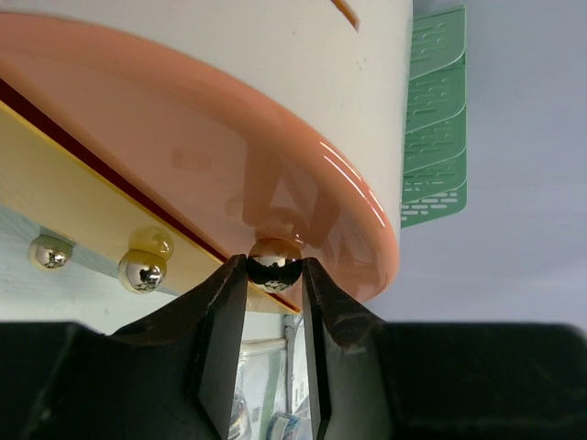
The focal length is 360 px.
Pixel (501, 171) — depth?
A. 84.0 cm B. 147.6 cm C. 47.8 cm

A.

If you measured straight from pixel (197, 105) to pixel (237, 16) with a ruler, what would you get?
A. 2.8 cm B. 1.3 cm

A.

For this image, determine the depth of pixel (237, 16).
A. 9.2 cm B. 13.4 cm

A.

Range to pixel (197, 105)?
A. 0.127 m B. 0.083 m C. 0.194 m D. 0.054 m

B.

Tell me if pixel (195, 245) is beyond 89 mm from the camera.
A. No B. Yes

B.

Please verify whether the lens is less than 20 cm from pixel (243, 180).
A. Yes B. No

A.

